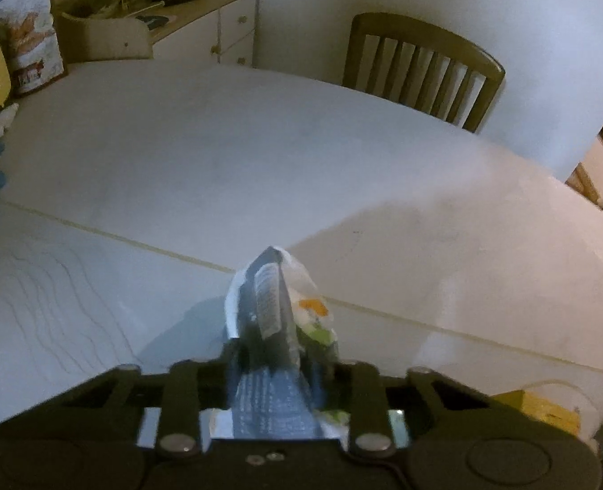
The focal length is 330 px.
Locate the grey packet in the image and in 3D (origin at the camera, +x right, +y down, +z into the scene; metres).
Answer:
(268, 322), at (-0.012, 0.029, 0.120)

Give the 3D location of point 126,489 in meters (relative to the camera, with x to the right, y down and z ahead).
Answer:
(-0.028, 0.040, 0.038)

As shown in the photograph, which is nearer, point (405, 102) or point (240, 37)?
point (240, 37)

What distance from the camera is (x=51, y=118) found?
1.042ft

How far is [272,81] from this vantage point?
0.396 metres

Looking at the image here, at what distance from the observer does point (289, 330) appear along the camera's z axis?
0.119 meters

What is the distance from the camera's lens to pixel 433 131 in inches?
14.86

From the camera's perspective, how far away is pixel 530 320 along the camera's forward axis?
236 mm

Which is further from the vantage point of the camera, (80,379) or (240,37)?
(240,37)

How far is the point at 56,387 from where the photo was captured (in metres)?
0.153

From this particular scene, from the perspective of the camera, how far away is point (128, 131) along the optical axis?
0.308 meters

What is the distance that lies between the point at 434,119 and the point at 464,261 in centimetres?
23.0

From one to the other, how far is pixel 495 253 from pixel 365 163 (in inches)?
5.97

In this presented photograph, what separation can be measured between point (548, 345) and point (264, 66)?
1.100m

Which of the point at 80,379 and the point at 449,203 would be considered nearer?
the point at 80,379

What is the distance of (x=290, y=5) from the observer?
82.6cm

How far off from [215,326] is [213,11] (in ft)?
2.314

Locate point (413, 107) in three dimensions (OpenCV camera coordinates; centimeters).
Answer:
(34.9, -42.9, 93.4)
